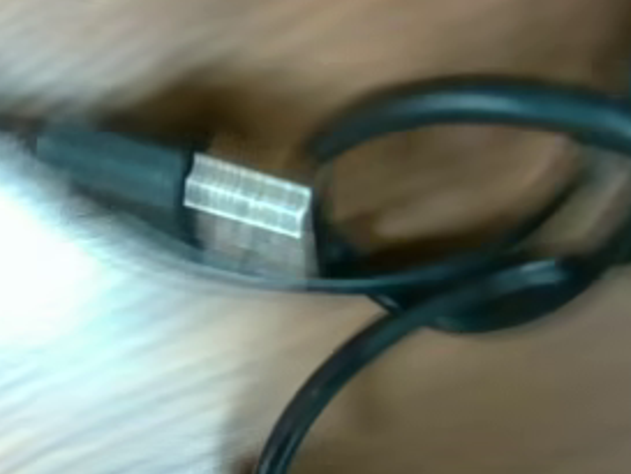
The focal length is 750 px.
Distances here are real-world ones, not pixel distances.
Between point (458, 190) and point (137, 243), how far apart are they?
0.038 m

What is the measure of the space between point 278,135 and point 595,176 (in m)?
0.033

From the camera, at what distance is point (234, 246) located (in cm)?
8.5

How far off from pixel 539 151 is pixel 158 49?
4.3 centimetres

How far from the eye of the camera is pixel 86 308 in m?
0.094

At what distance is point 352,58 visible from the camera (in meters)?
0.080

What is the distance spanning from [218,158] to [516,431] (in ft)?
0.152

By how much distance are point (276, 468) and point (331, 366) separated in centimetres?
1.5

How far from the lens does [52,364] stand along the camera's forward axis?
9.7 centimetres

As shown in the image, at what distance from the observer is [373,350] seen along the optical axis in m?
0.087

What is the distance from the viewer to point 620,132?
0.242 feet

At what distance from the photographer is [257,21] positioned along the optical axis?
0.081 m

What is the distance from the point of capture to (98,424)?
9.8 centimetres

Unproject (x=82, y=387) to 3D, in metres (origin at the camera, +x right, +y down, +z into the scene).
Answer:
(-0.031, 0.020, 0.097)

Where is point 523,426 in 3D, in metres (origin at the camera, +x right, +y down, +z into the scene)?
(0.024, 0.022, 0.088)

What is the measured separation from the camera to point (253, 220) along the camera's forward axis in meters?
0.083

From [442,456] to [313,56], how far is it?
0.161 ft

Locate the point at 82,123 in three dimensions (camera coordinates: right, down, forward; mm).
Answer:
(-28, -13, 87)
